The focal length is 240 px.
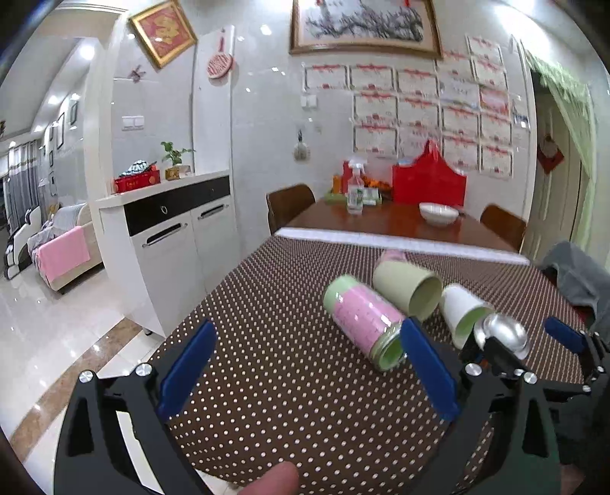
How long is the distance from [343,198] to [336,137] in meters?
0.461

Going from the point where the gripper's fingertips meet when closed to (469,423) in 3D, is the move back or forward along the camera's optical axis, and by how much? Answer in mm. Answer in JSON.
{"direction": "back", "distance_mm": 90}

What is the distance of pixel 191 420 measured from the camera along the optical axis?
18.6 centimetres

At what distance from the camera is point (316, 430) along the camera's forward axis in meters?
0.190

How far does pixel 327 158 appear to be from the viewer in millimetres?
1397

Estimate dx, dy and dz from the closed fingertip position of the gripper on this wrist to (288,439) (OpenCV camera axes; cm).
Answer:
(-1.8, 14.8, 4.9)

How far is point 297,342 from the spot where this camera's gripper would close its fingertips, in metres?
0.205

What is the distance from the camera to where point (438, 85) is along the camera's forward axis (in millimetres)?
992

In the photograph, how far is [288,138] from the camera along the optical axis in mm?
1405

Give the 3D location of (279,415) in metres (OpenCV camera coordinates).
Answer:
(-0.029, 0.172, 0.208)

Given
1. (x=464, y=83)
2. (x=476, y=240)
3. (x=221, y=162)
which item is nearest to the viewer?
(x=476, y=240)

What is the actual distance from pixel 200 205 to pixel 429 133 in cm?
148.9

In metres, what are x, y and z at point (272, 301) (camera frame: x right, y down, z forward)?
(-0.060, 0.080, 0.401)

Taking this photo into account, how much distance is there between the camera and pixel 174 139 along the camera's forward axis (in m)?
1.362

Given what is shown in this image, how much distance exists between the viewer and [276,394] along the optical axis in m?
0.232

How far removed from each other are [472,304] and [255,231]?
1631 mm

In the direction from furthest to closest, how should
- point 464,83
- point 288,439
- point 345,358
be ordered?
point 464,83, point 345,358, point 288,439

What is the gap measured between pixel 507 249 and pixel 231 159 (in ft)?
5.661

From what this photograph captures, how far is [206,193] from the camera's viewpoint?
137.4cm

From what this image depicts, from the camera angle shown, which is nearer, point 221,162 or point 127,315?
point 127,315

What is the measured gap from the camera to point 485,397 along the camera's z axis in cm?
4.8

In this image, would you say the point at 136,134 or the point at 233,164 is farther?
the point at 233,164

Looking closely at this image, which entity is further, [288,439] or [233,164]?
[233,164]

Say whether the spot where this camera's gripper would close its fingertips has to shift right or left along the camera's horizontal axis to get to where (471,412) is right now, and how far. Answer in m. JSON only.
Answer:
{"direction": "right", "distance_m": 0.049}

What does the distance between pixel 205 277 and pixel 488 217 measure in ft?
5.907

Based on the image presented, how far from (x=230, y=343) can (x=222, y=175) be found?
146.7cm

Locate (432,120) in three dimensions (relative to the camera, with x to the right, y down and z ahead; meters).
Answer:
(0.765, -0.823, 1.109)
